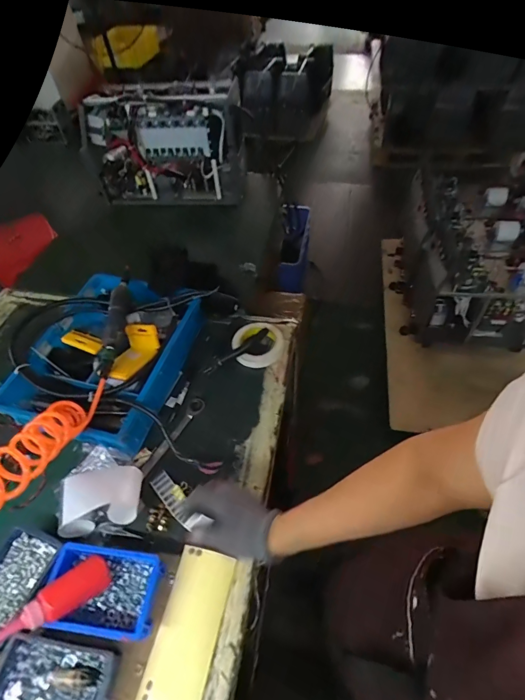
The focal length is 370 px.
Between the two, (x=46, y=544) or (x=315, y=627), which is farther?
(x=315, y=627)

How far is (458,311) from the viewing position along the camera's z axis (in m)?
1.54

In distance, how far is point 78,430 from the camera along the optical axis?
609mm

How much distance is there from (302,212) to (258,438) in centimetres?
152.2

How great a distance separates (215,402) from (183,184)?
32.51 inches

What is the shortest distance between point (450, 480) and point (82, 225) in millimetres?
1189

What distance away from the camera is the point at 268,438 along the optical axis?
68.1cm

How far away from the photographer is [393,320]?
1622 millimetres

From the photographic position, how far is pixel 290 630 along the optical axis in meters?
1.11

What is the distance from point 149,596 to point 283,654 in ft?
2.63

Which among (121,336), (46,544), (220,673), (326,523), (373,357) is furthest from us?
(373,357)

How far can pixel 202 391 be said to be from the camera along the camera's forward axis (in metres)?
0.75

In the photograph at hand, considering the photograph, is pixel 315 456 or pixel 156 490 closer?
pixel 156 490

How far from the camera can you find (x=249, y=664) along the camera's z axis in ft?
2.64

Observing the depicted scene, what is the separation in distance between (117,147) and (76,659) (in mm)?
1283

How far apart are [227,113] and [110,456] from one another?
2.983 feet

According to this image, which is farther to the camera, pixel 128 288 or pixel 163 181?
pixel 163 181

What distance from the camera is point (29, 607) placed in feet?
1.52

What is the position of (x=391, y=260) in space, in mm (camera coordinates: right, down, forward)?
(694, -481, 1998)

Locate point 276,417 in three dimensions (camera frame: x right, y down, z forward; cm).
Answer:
(2.8, 13.0, 71.2)

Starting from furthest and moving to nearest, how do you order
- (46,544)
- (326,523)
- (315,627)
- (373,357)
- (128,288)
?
(373,357), (315,627), (128,288), (46,544), (326,523)

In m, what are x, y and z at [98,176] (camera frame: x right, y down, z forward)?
(-0.527, -0.557, 1.198)

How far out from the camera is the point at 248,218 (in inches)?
49.65
